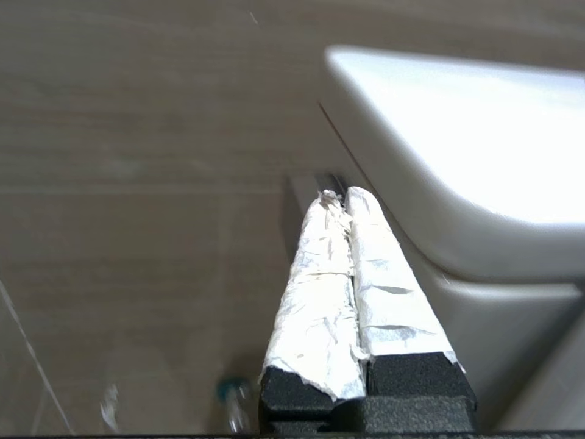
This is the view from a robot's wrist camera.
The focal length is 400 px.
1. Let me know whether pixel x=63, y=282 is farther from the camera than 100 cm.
nope
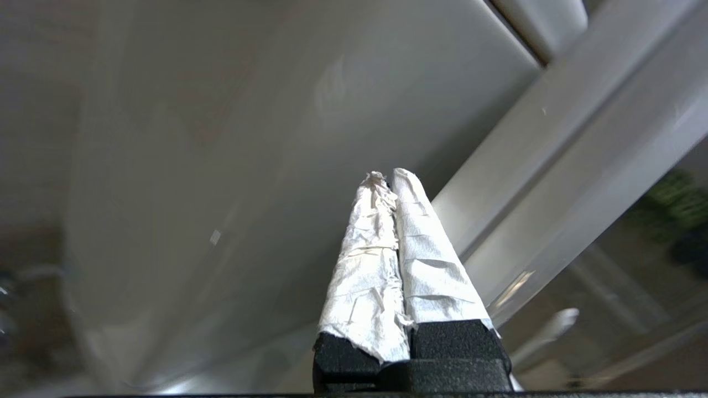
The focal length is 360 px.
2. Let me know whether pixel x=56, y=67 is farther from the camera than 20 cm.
yep
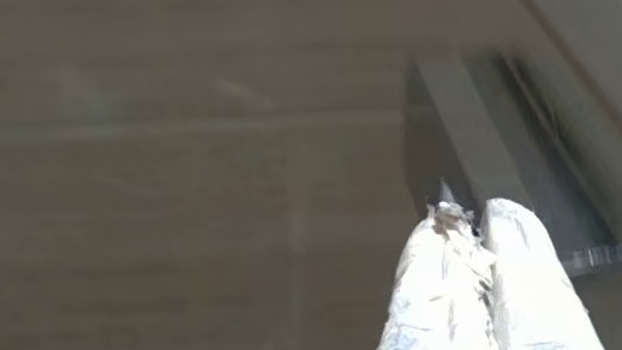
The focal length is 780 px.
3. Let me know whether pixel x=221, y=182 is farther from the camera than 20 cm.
yep
